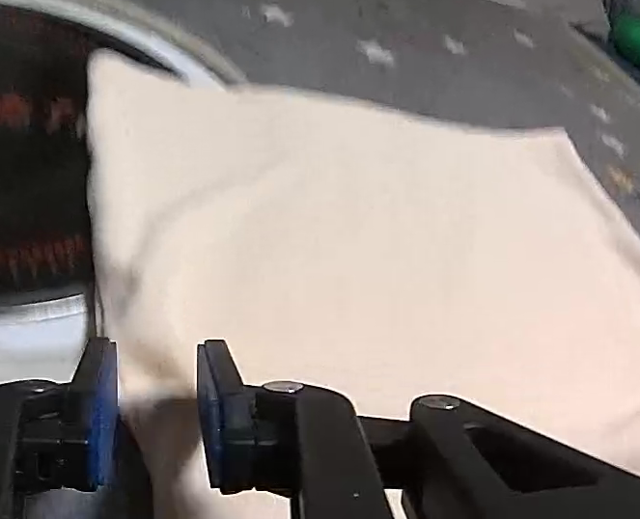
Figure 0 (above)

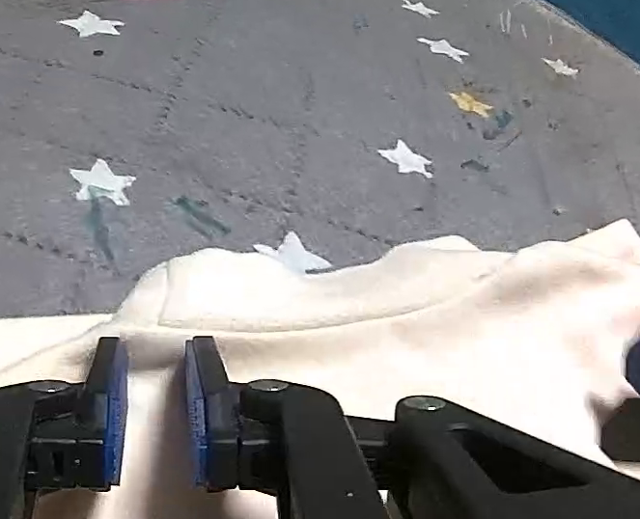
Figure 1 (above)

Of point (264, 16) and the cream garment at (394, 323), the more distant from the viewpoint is point (264, 16).
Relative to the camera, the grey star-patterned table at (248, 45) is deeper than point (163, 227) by 4.3 inches.
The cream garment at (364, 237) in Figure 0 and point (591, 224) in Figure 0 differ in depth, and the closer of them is the cream garment at (364, 237) in Figure 0.
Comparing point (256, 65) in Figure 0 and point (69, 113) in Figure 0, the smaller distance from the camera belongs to point (69, 113) in Figure 0.
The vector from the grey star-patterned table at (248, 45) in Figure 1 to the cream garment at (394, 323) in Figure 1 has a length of 7.7 inches.
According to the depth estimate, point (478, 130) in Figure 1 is 13.0 inches from the camera.
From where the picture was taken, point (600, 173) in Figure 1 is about 13.3 inches away.
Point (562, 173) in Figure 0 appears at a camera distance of 15.7 inches.
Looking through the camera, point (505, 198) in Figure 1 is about 11.6 inches away.
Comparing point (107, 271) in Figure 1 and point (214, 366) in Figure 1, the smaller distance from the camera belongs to point (214, 366) in Figure 1.
